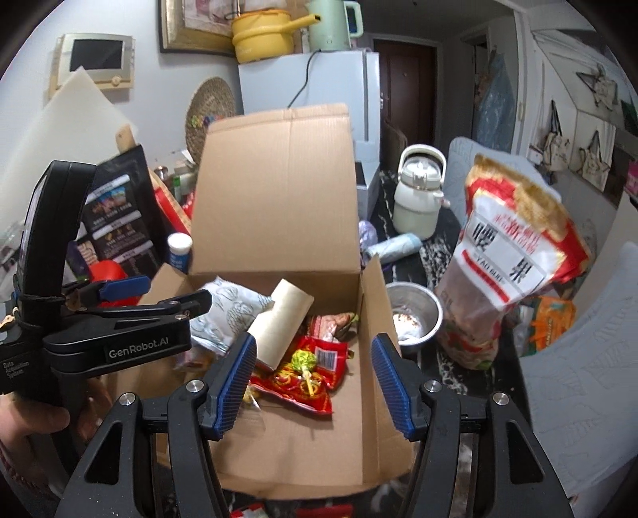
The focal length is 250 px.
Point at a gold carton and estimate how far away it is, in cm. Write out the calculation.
Location: (283, 319)
Endpoints: (258, 314), (294, 335)
Size in pixels = √((294 − 258)² + (335 − 314)²) = 42 px
Actual size ≈ 4.6 cm
Distance = focal length × actual size ÷ size in pixels = 250 × 4.6 ÷ 42 = 27.4 cm
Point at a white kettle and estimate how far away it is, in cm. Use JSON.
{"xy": [417, 199], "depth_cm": 42.3}
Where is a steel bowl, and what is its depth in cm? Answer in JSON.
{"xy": [415, 315], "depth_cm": 32.8}
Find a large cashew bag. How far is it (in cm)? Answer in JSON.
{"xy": [514, 255], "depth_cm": 18.5}
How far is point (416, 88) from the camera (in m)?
2.526
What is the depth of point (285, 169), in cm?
30.9
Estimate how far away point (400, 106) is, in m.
2.788
